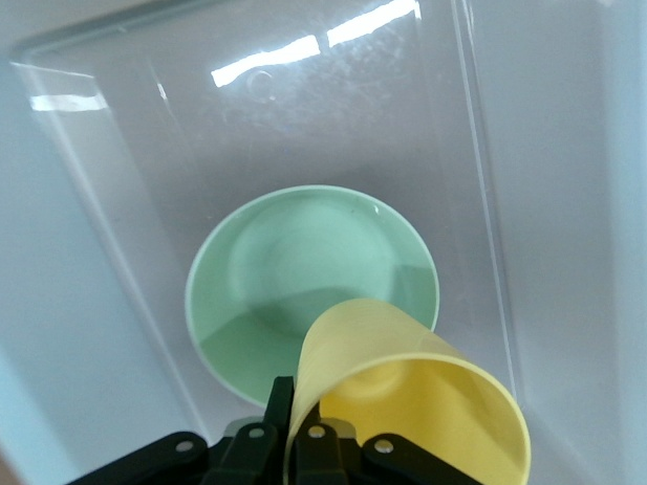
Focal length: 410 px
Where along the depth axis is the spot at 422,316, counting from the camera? Roughly 22.5 centimetres.
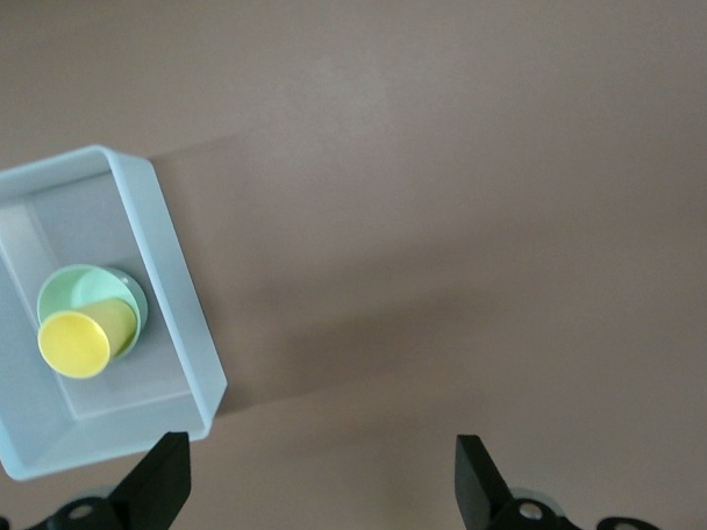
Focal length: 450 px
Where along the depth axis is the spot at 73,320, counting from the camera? Roughly 47.5 centimetres.
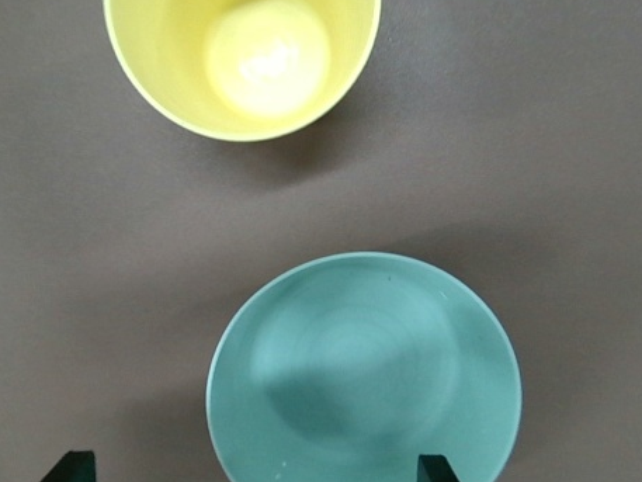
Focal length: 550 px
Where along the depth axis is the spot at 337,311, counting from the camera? Roughly 23.8 centimetres.
